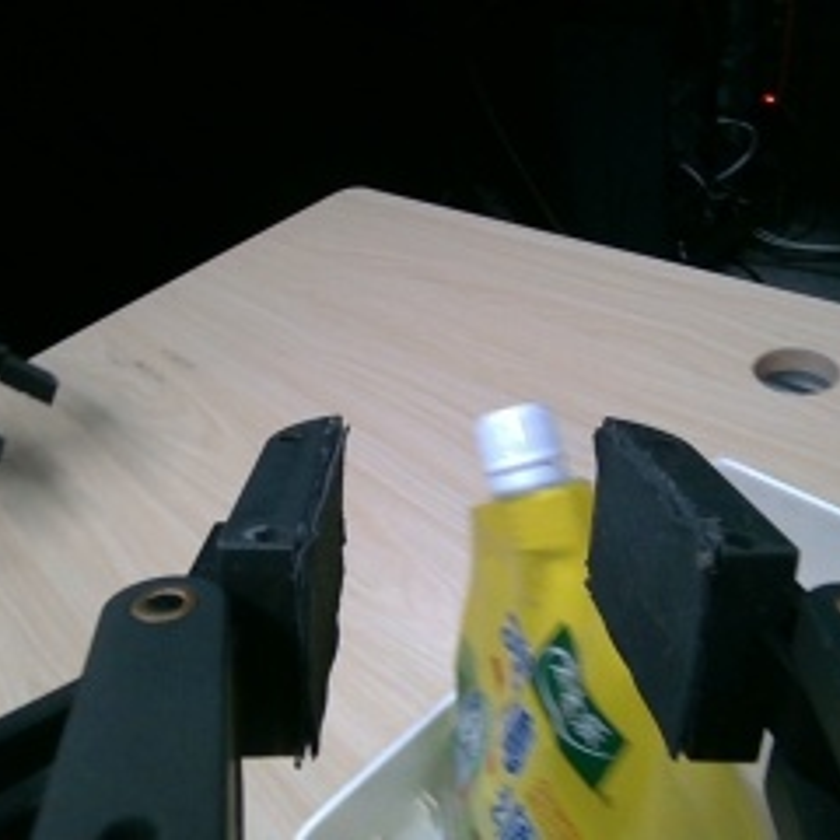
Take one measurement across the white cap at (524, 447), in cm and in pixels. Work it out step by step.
Physical span ≈ 1.9 cm
Endpoints: (485, 457), (559, 439)
Span in pixels = √((559 − 485)² + (457 − 439)²) = 76 px
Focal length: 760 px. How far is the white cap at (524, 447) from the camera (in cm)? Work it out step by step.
Distance from the camera = focal length × physical span ÷ span in pixels = 760 × 1.9 ÷ 76 = 19.0 cm
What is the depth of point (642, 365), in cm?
51.6
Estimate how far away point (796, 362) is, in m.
0.50
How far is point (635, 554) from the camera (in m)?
0.09
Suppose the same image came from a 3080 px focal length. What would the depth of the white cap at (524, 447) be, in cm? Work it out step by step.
Distance from the camera = focal length × physical span ÷ span in pixels = 3080 × 1.9 ÷ 76 = 77.0 cm
